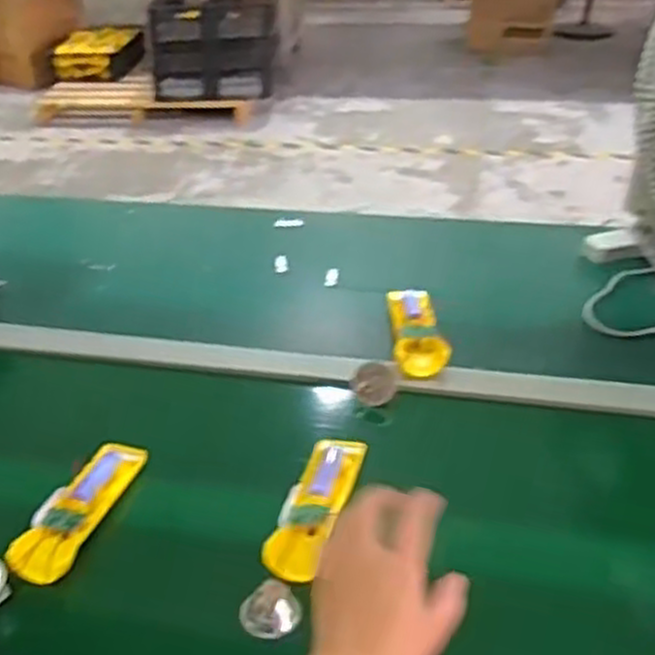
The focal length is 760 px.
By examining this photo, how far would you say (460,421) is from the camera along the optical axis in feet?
3.543

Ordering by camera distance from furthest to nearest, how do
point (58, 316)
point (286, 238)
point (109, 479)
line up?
1. point (286, 238)
2. point (58, 316)
3. point (109, 479)

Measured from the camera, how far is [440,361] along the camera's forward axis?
80.8 cm

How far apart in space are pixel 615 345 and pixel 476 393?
26.4cm

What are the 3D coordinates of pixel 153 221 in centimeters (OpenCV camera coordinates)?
(-23.8, -13.7, 104.1)

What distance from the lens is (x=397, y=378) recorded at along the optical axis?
2.576 ft

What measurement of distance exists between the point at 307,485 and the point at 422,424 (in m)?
0.471

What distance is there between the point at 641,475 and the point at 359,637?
674 mm

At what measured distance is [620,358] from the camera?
38.07 inches

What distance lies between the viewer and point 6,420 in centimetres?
74.9

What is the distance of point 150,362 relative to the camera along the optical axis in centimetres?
83.1

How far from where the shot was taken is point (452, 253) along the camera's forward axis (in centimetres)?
109.4

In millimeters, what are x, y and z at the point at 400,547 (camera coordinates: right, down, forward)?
(47, 143, 480)

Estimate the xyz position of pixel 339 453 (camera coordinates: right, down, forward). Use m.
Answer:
(0.009, 0.116, 0.683)

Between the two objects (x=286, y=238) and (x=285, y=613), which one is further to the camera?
(x=286, y=238)

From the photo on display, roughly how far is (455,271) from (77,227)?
505mm

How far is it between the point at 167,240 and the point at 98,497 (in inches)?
19.28

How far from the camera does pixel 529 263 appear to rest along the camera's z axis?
1.072 metres

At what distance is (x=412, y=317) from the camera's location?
2.843ft

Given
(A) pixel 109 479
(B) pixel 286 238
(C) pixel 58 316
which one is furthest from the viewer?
(B) pixel 286 238

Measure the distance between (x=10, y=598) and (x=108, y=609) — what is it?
0.099 m
